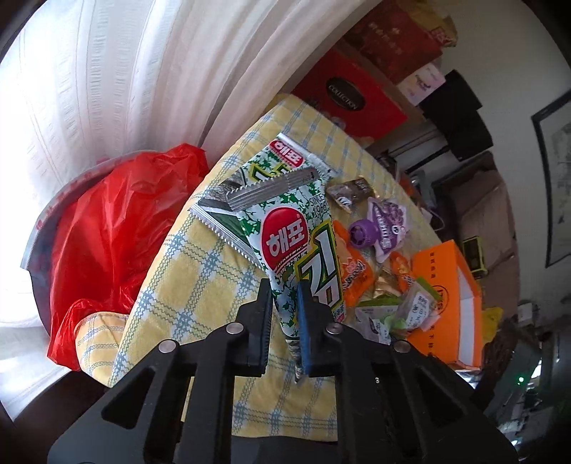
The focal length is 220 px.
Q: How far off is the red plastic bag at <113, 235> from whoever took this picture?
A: about 20 cm
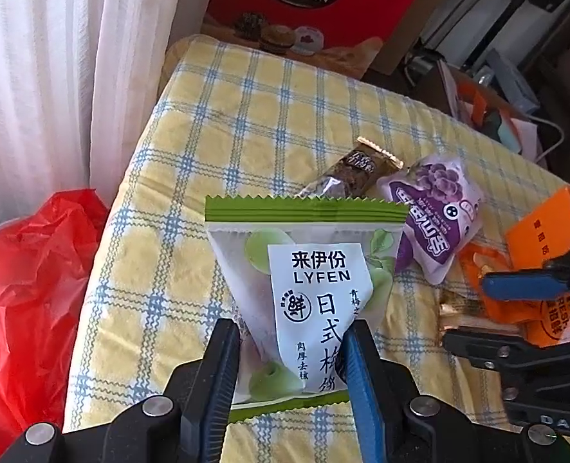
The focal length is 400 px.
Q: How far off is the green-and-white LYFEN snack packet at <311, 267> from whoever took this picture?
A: about 11 cm
